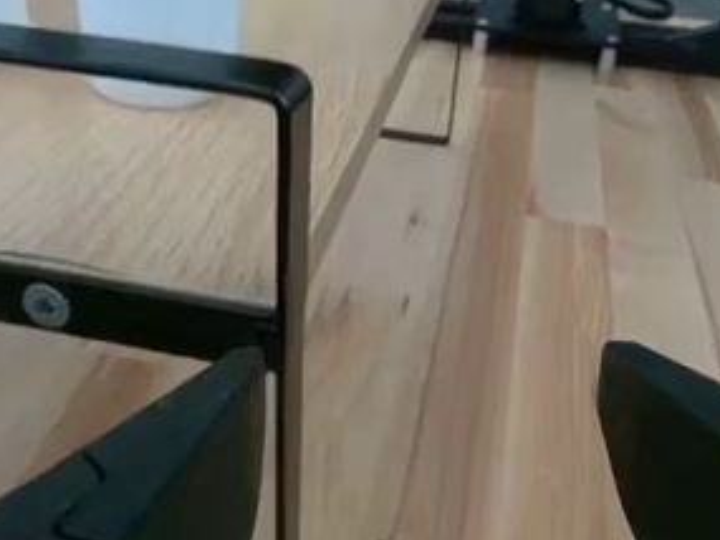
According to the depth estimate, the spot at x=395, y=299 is 15 in from the camera.
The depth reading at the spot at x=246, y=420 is 4 in.
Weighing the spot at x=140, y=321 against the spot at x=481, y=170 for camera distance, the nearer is the spot at x=140, y=321.
